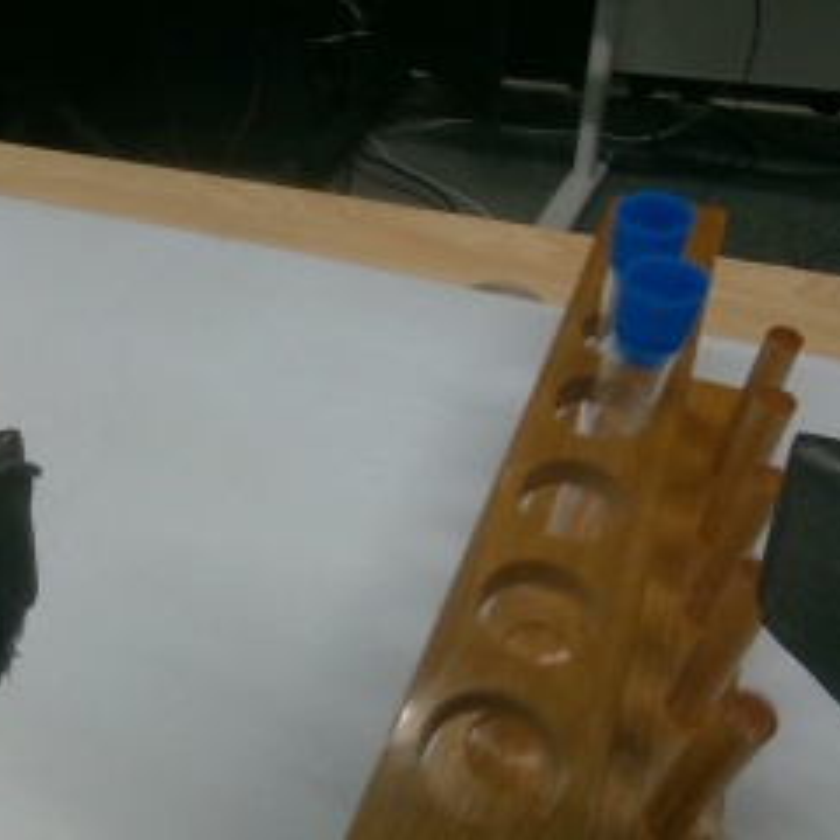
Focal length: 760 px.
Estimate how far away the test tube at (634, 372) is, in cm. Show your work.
True span: about 4.2 cm
Endpoints: (613, 436), (673, 256)
Apparent span = sqrt((673 - 613)^2 + (436 - 256)^2) = 190 px
Depth = focal length * true span / apparent span = 760 * 4.2 / 190 = 16.8 cm
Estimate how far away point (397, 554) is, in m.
0.259
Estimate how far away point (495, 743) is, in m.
0.128
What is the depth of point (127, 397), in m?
0.332
